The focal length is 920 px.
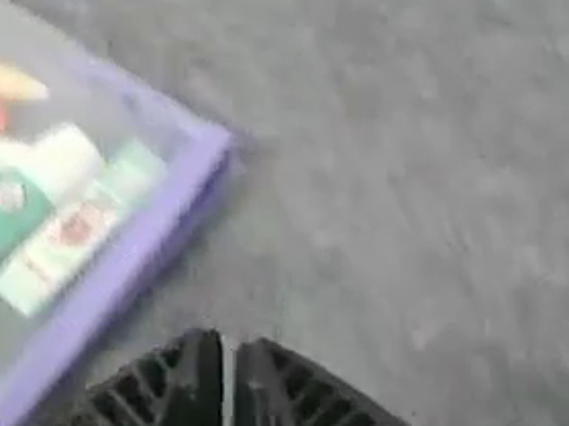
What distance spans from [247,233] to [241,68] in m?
0.06

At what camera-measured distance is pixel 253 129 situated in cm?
30.4

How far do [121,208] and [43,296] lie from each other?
35mm

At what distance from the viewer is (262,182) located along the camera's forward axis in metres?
0.29

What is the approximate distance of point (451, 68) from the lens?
1.060ft

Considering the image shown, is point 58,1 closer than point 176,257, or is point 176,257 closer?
point 176,257

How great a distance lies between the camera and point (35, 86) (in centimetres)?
30.3

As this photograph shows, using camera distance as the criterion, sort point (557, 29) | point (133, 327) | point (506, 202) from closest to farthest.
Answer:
point (133, 327) < point (506, 202) < point (557, 29)

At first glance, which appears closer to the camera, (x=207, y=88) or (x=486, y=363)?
(x=486, y=363)

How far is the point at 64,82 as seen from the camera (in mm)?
304

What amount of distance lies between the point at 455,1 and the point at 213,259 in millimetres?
138

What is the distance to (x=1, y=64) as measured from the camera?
12.01 inches

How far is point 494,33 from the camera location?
1.088 ft

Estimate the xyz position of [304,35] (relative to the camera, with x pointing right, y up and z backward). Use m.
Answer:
(0.007, 0.063, -0.323)

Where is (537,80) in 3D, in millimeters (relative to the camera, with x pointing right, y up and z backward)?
(90, 47, -324)

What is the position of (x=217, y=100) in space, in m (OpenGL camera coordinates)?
(-0.023, 0.038, -0.307)

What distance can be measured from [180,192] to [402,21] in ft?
0.36

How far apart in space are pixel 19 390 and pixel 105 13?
135mm

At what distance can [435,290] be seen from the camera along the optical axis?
0.933 ft

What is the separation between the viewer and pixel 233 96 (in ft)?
1.01

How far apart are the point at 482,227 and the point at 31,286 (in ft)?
0.46

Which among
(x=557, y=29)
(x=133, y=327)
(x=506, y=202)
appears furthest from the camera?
(x=557, y=29)

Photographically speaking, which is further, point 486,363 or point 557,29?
point 557,29
